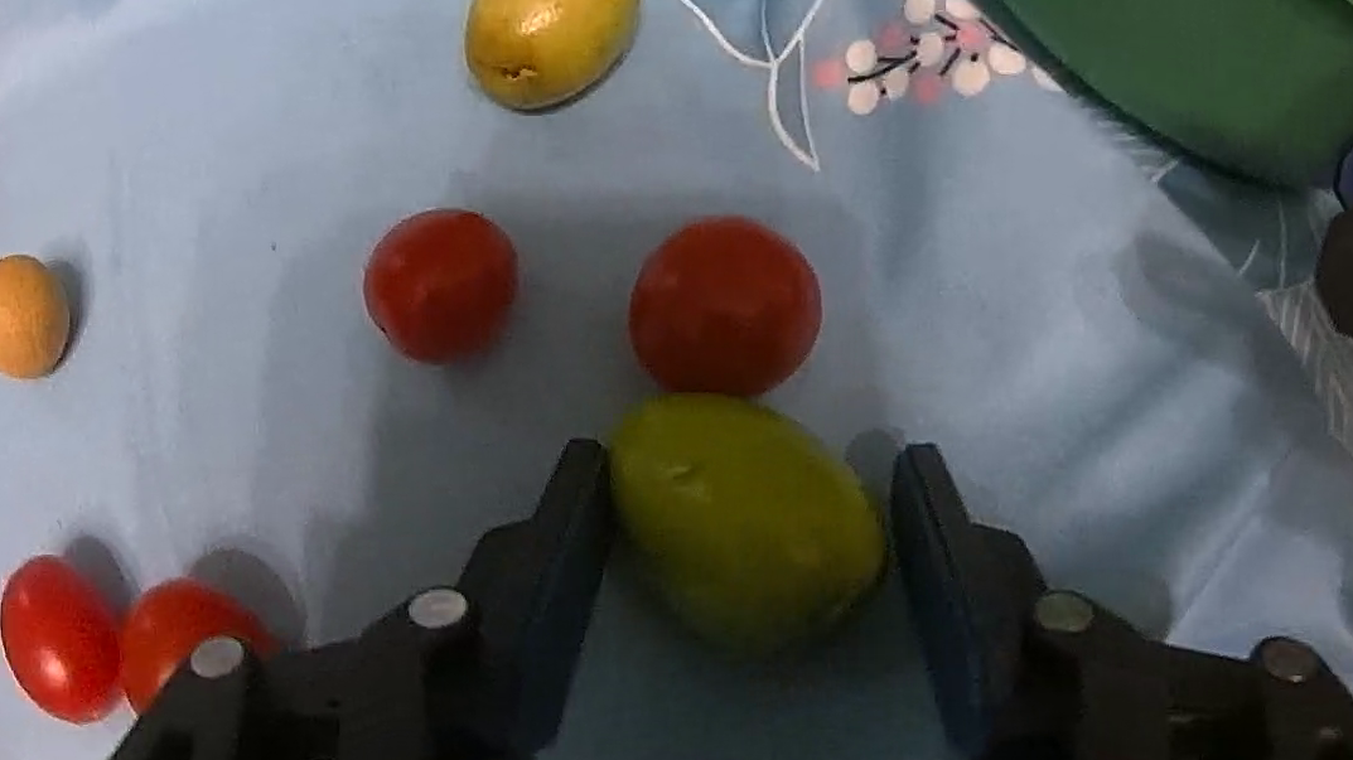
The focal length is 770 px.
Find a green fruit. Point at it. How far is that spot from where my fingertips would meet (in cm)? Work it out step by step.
Where the fingertips would meet: pixel (765, 471), depth ≈ 13.1 cm
Green fruit: pixel (753, 528), depth ≈ 9.5 cm
Ahead = object depth - fingertip depth = 9.5 - 13.1 = -3.6 cm
Right of the fingertips ≈ -0.2 cm
Down from the fingertips ≈ -0.2 cm
Total distance = √(ahead² + right² + down²) = √((-3.6)² + (-0.2)² + (-0.2)²) = 3.6 cm
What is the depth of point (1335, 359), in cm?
15.7
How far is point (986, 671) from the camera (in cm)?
7.0
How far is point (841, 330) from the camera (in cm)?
14.4
